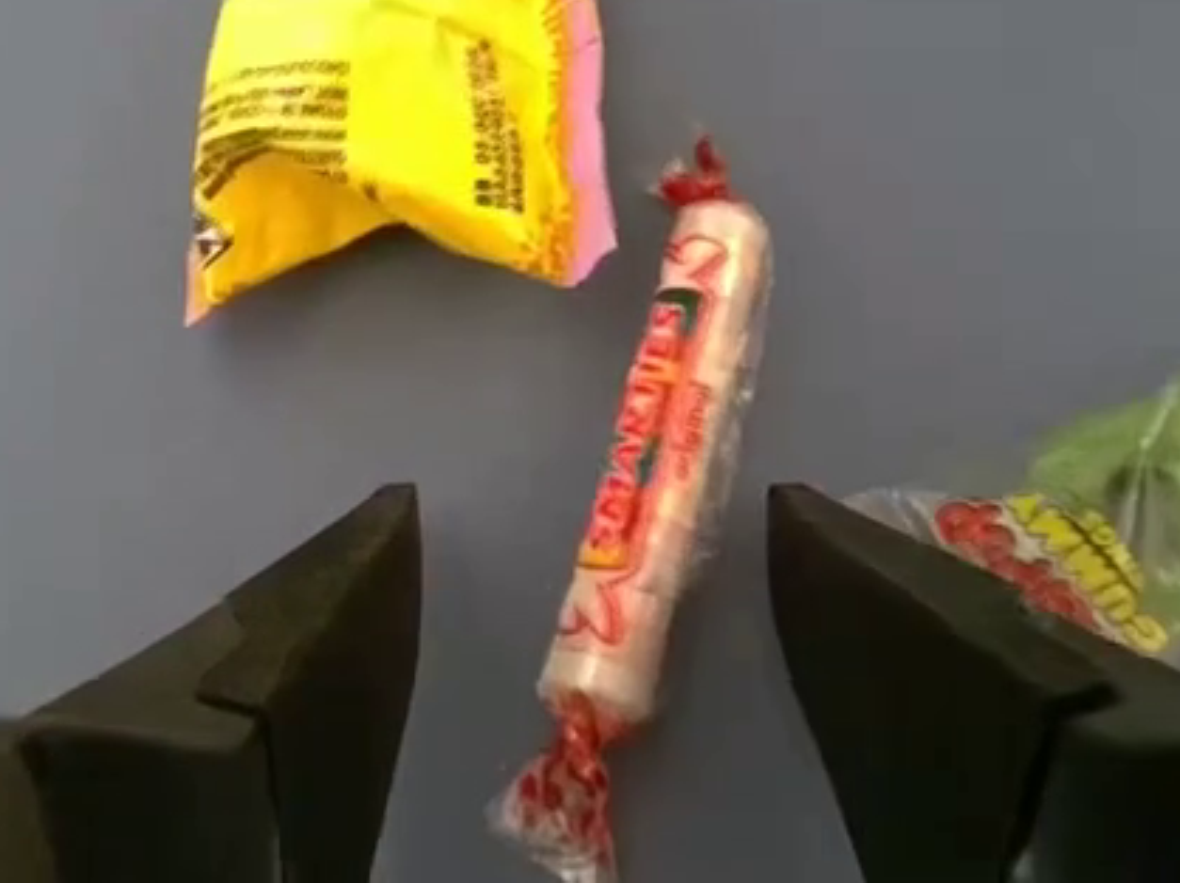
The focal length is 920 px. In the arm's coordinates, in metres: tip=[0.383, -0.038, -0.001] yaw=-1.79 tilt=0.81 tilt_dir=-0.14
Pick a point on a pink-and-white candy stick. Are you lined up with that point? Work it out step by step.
Pink-and-white candy stick: pixel (664, 478)
Where the gripper would land if lowered vertically: (597, 543)
Offset right in the picture ≈ 0.008 m
Offset up in the picture ≈ 0.005 m
Picture right, in the arm's axes = (cos(yaw), sin(yaw)) = (cos(-1.79), sin(-1.79)) = (-0.217, -0.976)
Picture up, in the arm's axes = (-sin(yaw), cos(yaw)) = (0.976, -0.217)
Move = offset right × picture right + offset up × picture up = 0.008 × (-0.217, -0.976) + 0.005 × (0.976, -0.217) = (0.003, -0.009) m
Target = tip + move = (0.383, -0.038) + (0.003, -0.009) = (0.386, -0.047) m
Length of the move = √(0.003² + (-0.009)²) = 0.009 m
Lined up (within 0.02 m)? 0.009 < 0.02, so yes
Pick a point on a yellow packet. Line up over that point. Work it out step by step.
Yellow packet: pixel (390, 77)
Where the gripper would land if lowered vertically: (597, 543)
Offset right in the picture ≈ -0.022 m
Offset up in the picture ≈ 0.051 m
Picture right, in the arm's axes = (cos(yaw), sin(yaw)) = (cos(-1.79), sin(-1.79)) = (-0.217, -0.976)
Picture up, in the arm's axes = (-sin(yaw), cos(yaw)) = (0.976, -0.217)
Move = offset right × picture right + offset up × picture up = -0.022 × (-0.217, -0.976) + 0.051 × (0.976, -0.217) = (0.055, 0.010) m
Target = tip + move = (0.383, -0.038) + (0.055, 0.010) = (0.438, -0.028) m
Length of the move = √(0.055² + 0.010²) = 0.056 m
Lined up before moving (within 0.02 m)? 0.056 ≥ 0.02, so no
